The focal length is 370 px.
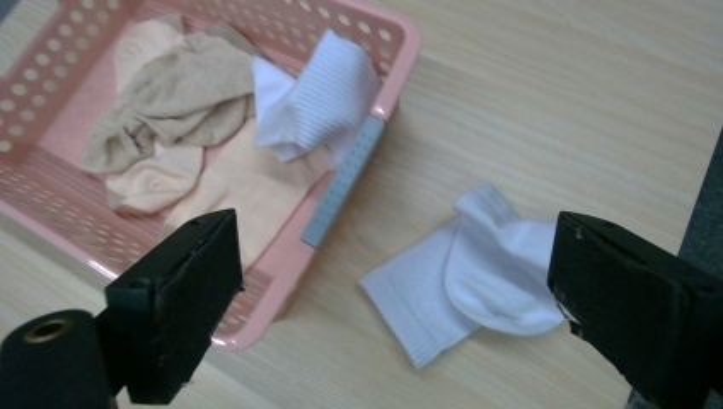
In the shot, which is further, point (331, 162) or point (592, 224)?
point (331, 162)

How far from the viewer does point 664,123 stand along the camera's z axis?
0.899ft

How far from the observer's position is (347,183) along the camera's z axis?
197 mm

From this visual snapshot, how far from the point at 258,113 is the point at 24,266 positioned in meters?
0.225

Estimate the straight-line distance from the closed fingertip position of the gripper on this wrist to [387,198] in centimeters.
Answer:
16.7

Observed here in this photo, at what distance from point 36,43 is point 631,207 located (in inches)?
18.27

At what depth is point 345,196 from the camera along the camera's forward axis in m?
0.198

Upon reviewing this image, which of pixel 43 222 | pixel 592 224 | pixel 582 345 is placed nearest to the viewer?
pixel 592 224

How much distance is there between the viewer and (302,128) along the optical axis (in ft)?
0.744

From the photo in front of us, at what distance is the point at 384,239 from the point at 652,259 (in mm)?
208

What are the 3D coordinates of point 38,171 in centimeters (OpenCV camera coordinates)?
(-27.4, -2.8, 31.3)

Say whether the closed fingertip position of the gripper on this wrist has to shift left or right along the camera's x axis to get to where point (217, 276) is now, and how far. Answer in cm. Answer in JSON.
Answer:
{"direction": "left", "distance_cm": 4.1}

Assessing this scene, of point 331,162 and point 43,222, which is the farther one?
point 331,162

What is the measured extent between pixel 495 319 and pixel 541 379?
0.048 metres

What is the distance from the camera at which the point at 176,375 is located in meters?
0.067

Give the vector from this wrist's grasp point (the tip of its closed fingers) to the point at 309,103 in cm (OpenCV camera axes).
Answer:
(-4.0, -6.8, 11.2)

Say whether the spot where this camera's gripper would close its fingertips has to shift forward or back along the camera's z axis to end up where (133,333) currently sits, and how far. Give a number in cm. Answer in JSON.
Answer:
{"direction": "back", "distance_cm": 5.1}

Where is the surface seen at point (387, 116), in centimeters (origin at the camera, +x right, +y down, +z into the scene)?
(1.5, -4.8, 20.6)

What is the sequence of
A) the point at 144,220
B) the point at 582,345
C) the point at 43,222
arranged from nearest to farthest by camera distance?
the point at 43,222 → the point at 582,345 → the point at 144,220

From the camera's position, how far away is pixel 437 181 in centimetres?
27.8

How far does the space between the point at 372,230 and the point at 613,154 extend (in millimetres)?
186

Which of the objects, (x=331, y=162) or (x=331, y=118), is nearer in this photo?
(x=331, y=118)

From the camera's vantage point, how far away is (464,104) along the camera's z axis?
29.2 centimetres

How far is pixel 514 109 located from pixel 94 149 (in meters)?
0.333

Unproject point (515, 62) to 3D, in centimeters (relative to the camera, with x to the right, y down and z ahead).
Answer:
(12.5, -11.5, 29.8)

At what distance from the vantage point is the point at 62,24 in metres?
0.298

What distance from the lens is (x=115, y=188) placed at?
0.966ft
